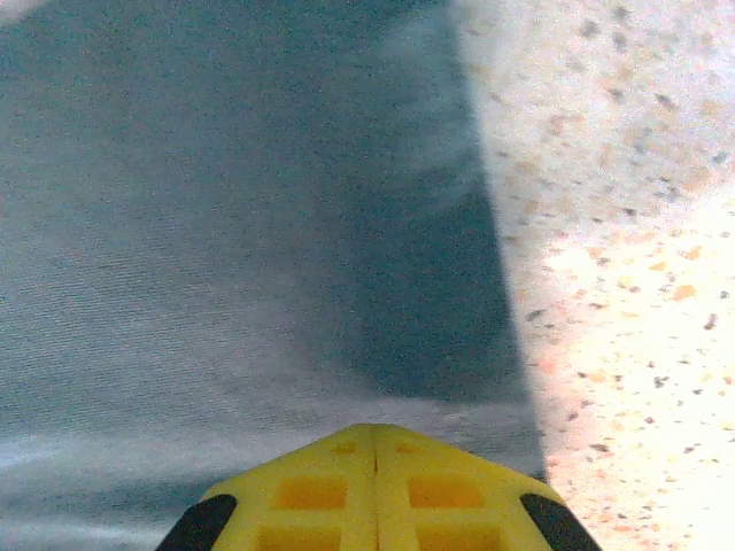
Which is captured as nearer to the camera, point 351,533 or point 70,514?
point 351,533

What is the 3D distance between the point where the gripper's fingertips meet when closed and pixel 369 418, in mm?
19

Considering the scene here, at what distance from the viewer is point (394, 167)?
0.274 ft

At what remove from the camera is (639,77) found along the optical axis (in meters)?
0.074

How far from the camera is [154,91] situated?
8.0 centimetres

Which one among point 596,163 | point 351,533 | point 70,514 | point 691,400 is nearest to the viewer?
point 351,533

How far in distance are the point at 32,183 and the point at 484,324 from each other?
98 mm

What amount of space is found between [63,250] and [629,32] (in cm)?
11.6

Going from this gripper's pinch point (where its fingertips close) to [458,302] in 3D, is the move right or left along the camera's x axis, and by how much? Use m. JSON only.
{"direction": "right", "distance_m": 0.018}

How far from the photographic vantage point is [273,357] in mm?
106

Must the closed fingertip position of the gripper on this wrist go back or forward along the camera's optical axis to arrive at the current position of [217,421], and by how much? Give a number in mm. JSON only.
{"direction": "forward", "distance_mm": 24}

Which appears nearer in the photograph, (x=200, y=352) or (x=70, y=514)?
(x=200, y=352)

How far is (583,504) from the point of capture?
121 millimetres

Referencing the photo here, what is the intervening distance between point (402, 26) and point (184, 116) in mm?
42

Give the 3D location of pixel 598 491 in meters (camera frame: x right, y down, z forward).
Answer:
(0.061, 0.056, 0.118)

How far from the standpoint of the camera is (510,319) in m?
0.096

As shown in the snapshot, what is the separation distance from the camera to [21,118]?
8.4 cm

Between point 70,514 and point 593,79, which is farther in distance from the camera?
point 70,514

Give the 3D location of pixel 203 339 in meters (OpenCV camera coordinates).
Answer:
(-0.039, 0.014, 0.105)

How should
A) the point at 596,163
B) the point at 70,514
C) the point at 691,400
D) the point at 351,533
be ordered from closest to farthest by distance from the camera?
the point at 351,533 → the point at 596,163 → the point at 691,400 → the point at 70,514

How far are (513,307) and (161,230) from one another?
0.076 metres

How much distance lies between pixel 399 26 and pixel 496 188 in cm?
3.3

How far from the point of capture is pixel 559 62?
74mm

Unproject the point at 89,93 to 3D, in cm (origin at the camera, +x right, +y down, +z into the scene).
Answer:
(-5.1, -3.4, 8.1)

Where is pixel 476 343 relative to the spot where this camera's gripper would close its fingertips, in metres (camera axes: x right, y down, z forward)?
(0.022, -0.020, 0.007)

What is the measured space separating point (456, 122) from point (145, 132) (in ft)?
0.190

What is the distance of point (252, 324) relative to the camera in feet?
0.335
